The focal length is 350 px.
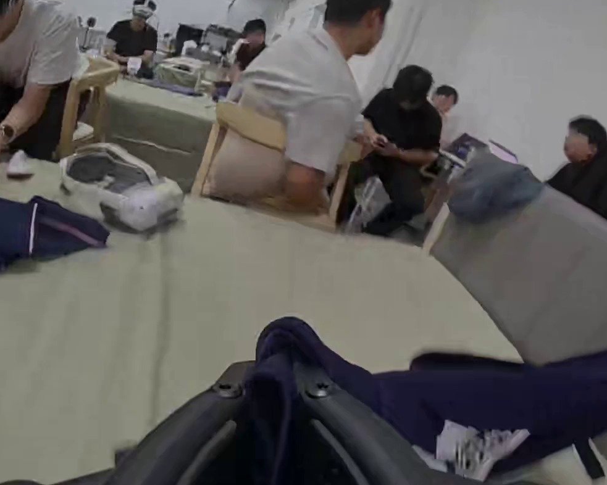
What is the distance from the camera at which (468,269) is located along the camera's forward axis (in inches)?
38.73

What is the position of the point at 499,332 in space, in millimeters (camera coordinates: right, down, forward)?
(513, 237, 814)

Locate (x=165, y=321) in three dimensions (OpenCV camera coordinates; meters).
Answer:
(-0.198, 0.116, 0.474)

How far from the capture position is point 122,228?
63.5 centimetres

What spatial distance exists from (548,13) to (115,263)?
3221mm

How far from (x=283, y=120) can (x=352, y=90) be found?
0.218 m

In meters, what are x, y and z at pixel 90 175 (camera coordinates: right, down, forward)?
(-0.451, -0.139, 0.646)

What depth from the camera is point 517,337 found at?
78.2 centimetres

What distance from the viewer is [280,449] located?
88 mm

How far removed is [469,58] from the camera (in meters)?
2.828

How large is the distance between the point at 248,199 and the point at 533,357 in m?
0.956

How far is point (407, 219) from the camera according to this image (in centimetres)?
205.6

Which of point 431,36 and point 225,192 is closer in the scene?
point 225,192

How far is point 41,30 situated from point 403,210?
194.9 cm

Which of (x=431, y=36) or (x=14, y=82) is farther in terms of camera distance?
(x=431, y=36)

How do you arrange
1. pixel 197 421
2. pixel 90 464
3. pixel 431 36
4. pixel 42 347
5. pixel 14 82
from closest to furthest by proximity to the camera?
pixel 197 421 → pixel 90 464 → pixel 42 347 → pixel 14 82 → pixel 431 36

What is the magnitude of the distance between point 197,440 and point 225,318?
47.8 centimetres

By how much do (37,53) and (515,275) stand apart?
1433 millimetres

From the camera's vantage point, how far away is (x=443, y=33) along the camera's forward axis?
3.193 meters

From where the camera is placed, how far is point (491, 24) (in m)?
2.548

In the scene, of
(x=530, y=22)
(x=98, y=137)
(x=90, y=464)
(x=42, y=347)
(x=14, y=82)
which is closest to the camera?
(x=90, y=464)

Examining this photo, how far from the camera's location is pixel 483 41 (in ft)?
8.692

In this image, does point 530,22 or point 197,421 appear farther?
point 530,22
